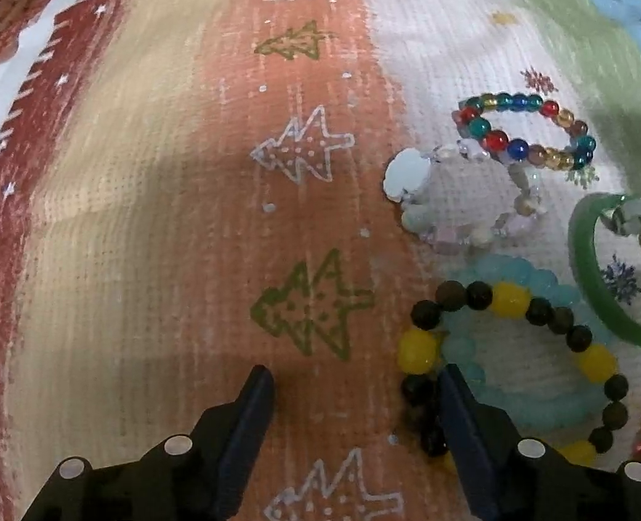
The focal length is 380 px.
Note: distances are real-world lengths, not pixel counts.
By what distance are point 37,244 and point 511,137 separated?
22.5cm

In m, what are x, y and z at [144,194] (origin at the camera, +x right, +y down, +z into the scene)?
(-0.075, -0.028, 0.147)

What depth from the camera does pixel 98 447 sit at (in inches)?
4.20

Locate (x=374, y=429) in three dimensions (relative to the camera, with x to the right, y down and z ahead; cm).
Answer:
(1.6, 5.1, 10.6)

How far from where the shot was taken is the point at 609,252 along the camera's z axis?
127mm

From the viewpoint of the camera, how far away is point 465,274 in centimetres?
12.6

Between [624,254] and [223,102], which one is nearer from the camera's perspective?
[624,254]

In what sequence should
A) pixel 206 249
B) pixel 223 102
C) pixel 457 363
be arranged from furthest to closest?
pixel 223 102, pixel 206 249, pixel 457 363

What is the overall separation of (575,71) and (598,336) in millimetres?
164

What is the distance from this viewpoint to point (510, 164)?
0.472 ft

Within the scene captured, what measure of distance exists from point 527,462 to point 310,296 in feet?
0.277

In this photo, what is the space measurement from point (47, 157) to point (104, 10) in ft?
0.531

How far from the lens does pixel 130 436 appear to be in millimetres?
108

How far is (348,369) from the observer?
115mm

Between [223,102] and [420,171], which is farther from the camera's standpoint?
[223,102]

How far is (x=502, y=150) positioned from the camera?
0.472 feet

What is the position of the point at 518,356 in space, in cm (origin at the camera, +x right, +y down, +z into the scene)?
(6.7, 3.3, 11.4)

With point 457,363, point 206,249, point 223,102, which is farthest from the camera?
point 223,102

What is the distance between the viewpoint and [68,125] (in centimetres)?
17.3

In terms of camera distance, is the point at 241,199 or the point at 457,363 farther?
the point at 241,199

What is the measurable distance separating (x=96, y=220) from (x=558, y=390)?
0.195 metres

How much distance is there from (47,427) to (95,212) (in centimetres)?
9.3

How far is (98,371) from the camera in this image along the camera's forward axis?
118 millimetres
